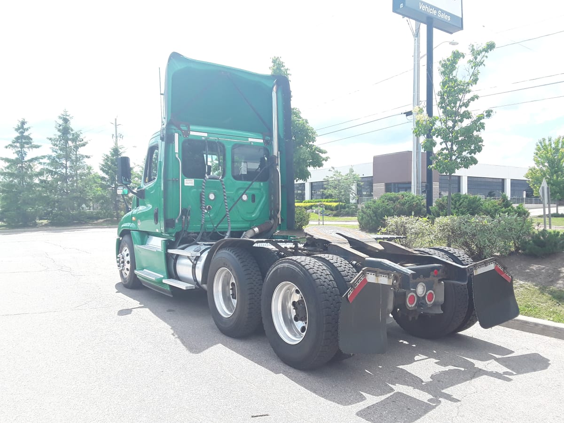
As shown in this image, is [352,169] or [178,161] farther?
[352,169]

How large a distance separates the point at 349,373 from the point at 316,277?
3.22ft

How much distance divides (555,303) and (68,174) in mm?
38707

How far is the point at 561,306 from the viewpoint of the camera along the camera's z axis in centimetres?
578

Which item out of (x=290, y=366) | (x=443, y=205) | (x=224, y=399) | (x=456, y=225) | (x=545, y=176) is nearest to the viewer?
(x=224, y=399)

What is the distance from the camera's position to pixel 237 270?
192 inches

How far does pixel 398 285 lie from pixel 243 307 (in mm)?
1854

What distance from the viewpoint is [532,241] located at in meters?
7.77

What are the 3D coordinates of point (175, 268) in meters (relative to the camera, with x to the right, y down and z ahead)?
(-1.67, 0.89, 6.48)

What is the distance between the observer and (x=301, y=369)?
3.93m

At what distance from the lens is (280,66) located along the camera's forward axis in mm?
19953

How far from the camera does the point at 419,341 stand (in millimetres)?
4824

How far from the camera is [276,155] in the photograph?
23.5 ft

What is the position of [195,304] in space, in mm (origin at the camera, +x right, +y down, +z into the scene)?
(-1398, 1504, 6707)

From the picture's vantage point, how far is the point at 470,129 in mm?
10031

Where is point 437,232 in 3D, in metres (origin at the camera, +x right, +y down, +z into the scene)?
(3.24, 0.44, 8.64)

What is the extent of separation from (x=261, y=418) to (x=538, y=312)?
177 inches

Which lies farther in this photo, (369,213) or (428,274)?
(369,213)

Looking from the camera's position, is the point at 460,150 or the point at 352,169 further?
the point at 352,169

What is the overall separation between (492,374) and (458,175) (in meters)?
54.2

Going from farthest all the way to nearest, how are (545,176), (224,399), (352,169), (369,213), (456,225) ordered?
(352,169) > (545,176) > (369,213) > (456,225) > (224,399)

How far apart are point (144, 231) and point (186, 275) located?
1860 mm

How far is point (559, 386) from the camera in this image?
11.9ft
